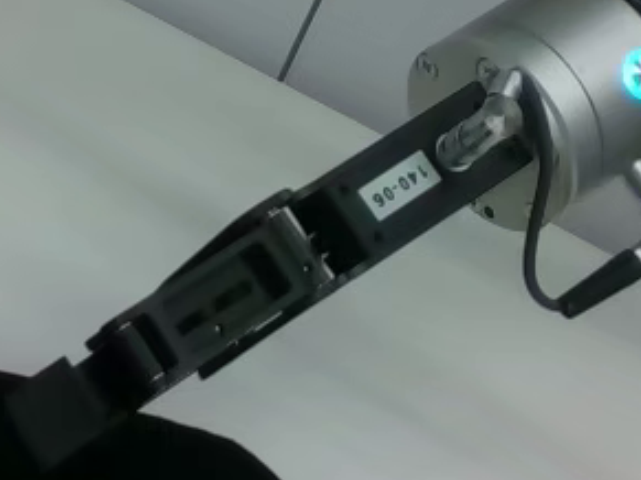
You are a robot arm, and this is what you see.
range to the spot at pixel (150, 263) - 52.8 cm
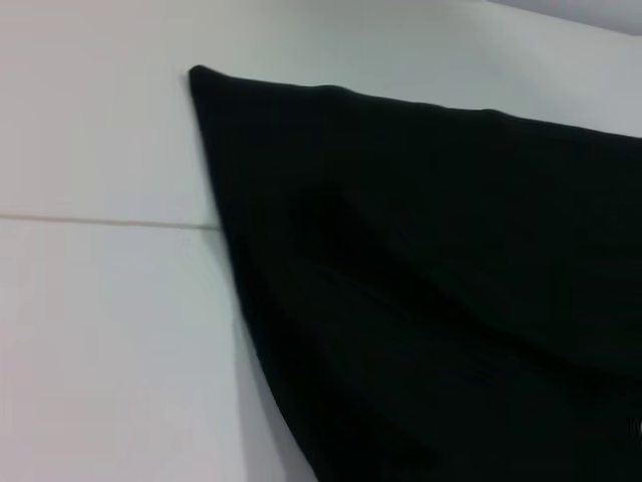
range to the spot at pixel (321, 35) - 59.6 cm
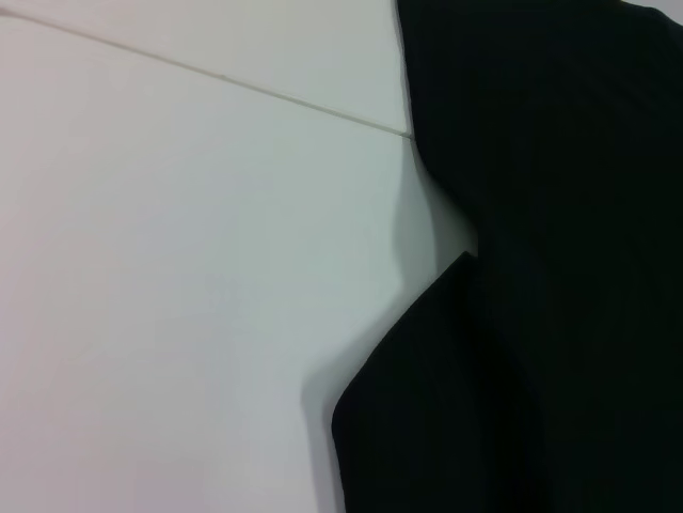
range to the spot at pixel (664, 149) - 42.4 cm
